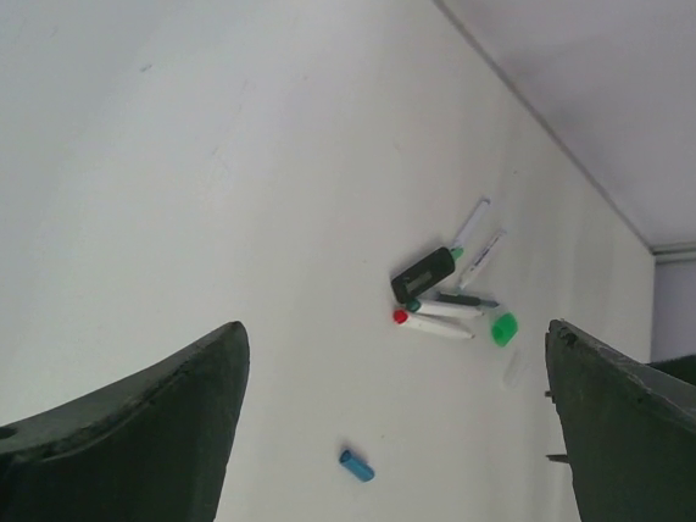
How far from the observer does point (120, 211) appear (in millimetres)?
316

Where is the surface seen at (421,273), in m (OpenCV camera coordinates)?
(0.066, 0.011, 0.461)

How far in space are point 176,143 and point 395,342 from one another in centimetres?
23.3

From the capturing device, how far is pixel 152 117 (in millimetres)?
335

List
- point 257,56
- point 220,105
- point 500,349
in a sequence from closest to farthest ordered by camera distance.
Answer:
1. point 220,105
2. point 257,56
3. point 500,349

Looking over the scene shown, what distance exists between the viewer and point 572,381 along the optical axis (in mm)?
120

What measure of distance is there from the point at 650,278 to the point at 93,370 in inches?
34.90

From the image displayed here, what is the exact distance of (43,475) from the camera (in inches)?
2.67

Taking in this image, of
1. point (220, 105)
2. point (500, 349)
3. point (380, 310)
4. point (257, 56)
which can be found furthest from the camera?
point (500, 349)

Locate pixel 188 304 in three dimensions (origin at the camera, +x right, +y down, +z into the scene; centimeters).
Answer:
(-9.8, 2.7, 33.6)

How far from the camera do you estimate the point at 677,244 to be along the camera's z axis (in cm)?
88.7

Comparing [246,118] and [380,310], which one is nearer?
[246,118]

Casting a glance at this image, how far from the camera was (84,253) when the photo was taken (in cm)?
30.3

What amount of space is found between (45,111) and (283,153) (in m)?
0.149

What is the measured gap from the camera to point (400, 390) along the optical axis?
44.7 centimetres

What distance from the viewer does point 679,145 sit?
65.3 centimetres

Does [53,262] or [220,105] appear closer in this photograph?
[53,262]

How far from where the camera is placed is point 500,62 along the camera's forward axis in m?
0.604

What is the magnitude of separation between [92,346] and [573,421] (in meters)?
0.264

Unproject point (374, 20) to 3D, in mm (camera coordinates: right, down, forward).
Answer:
(25, -216, 473)

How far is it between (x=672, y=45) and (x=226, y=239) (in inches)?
19.70

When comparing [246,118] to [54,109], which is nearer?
[54,109]

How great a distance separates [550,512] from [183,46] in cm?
60.1
